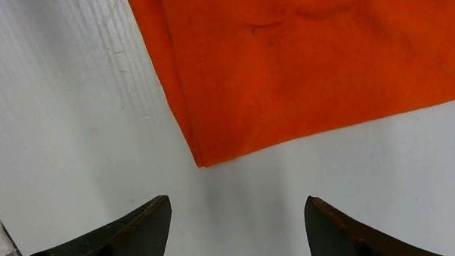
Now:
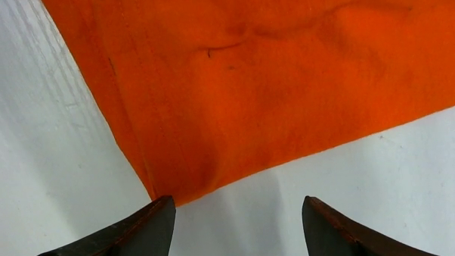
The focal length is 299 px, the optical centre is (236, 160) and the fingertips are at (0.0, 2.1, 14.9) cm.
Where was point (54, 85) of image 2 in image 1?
[107, 34]
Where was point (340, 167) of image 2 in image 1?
[366, 143]
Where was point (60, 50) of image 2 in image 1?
[114, 3]
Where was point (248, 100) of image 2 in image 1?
[284, 74]
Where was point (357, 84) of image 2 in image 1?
[387, 65]
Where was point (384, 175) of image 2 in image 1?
[408, 154]
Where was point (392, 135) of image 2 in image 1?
[419, 116]
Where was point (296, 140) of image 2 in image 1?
[325, 114]
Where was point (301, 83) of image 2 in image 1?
[334, 62]
